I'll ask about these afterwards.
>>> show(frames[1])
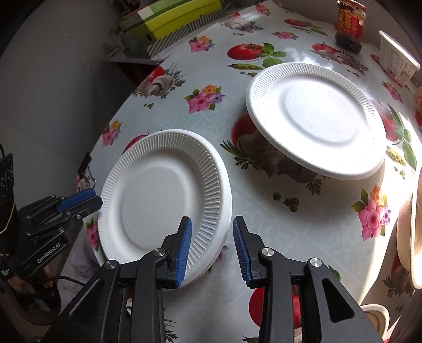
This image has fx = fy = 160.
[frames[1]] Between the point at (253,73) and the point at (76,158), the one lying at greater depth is the point at (76,158).
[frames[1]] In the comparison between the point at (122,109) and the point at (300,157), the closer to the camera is the point at (300,157).
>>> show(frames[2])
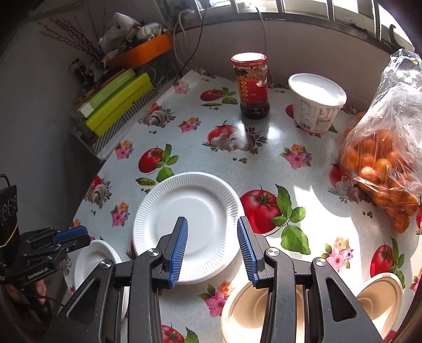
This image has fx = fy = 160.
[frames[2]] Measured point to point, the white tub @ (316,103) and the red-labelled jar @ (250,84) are 12.2 cm apart.
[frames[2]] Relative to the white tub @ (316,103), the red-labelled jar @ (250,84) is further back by 5.0 cm.
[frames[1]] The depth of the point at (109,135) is 25.2 cm.
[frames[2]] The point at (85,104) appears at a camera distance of 37.2 cm.
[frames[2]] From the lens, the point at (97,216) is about 30.2 cm away.
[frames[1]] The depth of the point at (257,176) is 14.7 cm.
